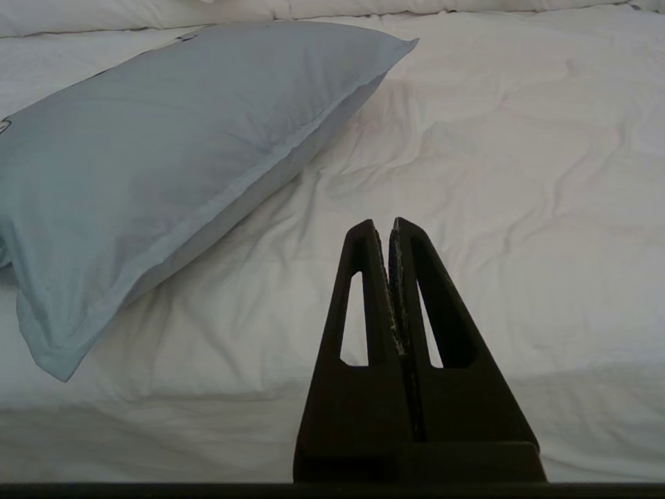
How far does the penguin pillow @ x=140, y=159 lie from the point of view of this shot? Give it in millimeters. 366 mm.
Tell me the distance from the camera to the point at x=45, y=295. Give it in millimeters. 300 mm.
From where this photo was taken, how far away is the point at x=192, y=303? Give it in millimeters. 438 mm.
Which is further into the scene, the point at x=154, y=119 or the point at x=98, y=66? The point at x=98, y=66.
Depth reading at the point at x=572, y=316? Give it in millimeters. 409 mm.
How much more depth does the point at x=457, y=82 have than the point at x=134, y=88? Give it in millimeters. 351 mm.
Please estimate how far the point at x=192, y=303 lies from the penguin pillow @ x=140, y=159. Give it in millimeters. 145 mm.
